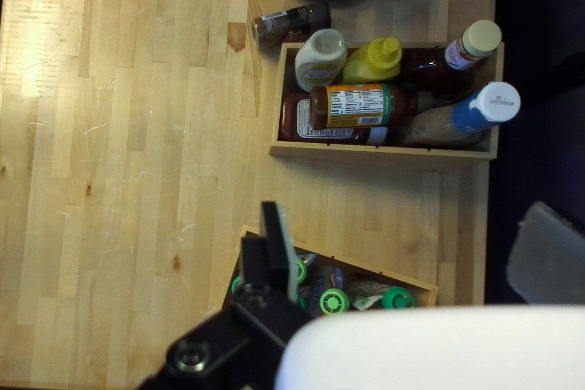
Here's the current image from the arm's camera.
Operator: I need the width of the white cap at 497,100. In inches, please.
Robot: ~1.7 in
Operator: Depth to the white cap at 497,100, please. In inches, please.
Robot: ~16.8 in
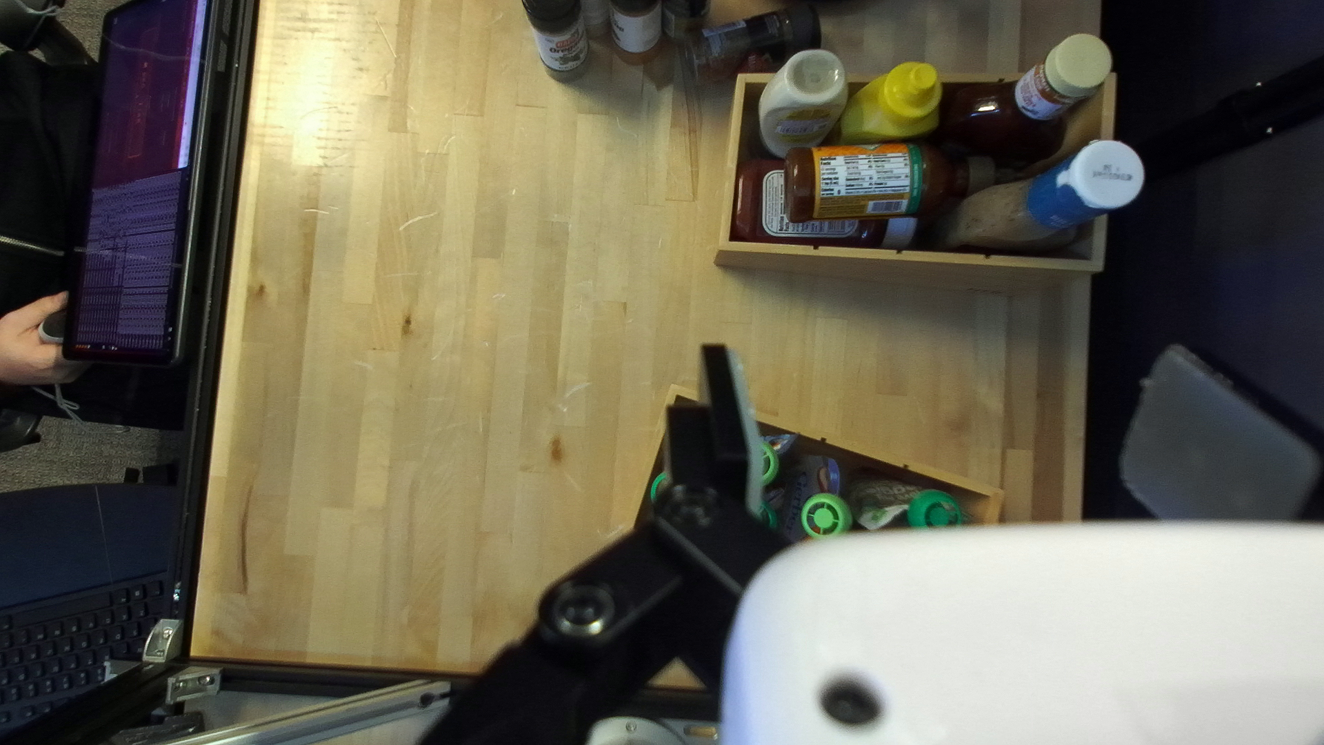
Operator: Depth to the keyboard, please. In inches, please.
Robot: ~31.5 in
